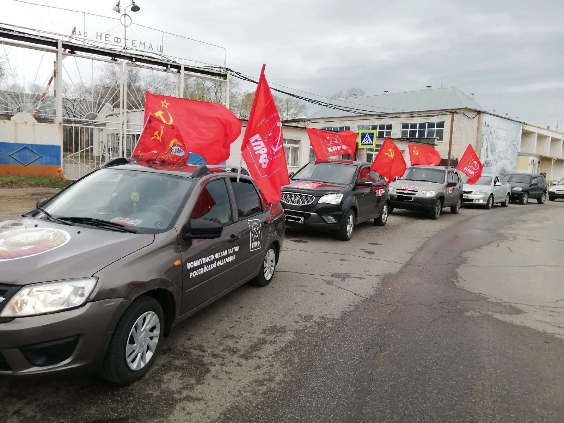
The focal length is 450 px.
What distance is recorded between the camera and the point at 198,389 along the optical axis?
333 cm

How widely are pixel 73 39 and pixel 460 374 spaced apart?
19259 millimetres

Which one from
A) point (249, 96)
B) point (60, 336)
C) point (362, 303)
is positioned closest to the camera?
point (60, 336)

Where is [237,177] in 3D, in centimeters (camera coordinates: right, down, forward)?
(-52, -40, 523)

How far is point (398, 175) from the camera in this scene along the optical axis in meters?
13.2

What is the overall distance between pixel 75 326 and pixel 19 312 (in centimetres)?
32

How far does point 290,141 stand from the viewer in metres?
25.2

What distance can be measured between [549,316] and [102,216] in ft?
17.2

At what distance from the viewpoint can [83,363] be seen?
288 centimetres

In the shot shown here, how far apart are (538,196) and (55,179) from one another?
25069mm

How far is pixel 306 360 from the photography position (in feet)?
12.9

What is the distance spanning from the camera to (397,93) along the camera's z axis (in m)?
54.3

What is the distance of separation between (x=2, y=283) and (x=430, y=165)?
17994 mm

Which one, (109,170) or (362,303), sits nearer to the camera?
(109,170)

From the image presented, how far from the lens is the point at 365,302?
5.66 m

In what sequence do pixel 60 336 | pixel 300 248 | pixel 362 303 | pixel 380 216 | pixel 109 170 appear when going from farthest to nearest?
pixel 380 216, pixel 300 248, pixel 362 303, pixel 109 170, pixel 60 336

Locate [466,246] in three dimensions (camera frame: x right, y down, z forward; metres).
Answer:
(4.20, 0.80, 10.14)

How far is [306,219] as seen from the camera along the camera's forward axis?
9.56 meters

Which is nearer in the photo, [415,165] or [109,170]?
[109,170]

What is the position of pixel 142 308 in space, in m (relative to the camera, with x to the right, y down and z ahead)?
(-1.02, 0.71, 3.26)

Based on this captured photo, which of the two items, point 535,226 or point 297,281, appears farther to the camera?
point 535,226

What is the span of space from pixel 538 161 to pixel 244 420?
65882 mm

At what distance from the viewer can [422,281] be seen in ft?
22.5
